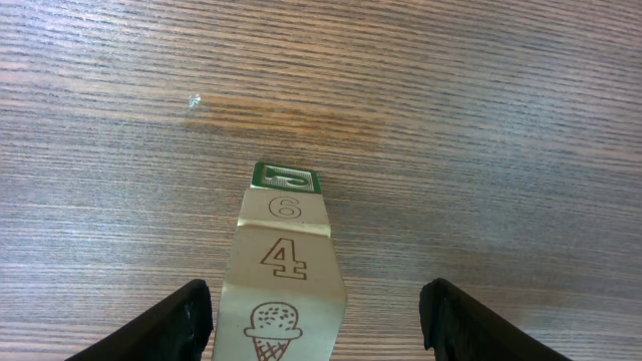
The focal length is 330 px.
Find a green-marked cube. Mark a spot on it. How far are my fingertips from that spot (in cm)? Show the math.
Where the fingertips would meet: at (319, 296), depth ~ 9.5 cm
Green-marked cube: at (275, 176), depth ~ 14.5 cm
Forward = object depth - fingertip depth = 14.5 - 9.5 = 5.0 cm
Right of the fingertips ~ -2.0 cm
Down from the fingertips ~ -3.6 cm
Distance = sqrt(forward**2 + right**2 + down**2) = sqrt(5.0**2 + (-2.0)**2 + (-3.6)**2) = 6.5 cm
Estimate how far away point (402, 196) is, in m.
0.172
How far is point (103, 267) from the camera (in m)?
0.170
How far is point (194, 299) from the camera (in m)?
0.084
